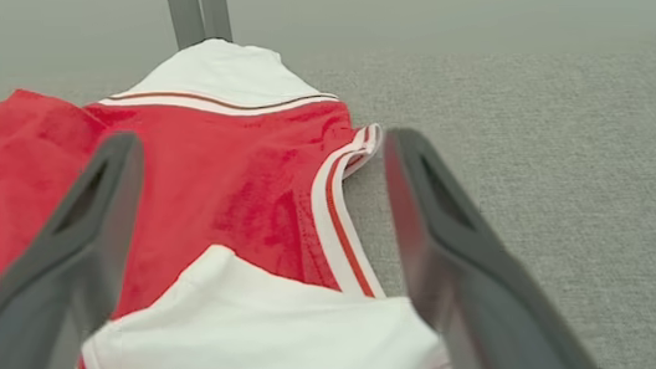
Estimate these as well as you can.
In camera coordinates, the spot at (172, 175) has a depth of 31.5 centimeters.
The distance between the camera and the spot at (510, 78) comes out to 40.9 centimeters.
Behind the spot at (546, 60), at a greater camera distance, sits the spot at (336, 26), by 31.4 centimeters.
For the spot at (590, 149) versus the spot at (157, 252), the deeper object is the spot at (590, 149).
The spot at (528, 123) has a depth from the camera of 36.5 centimeters.
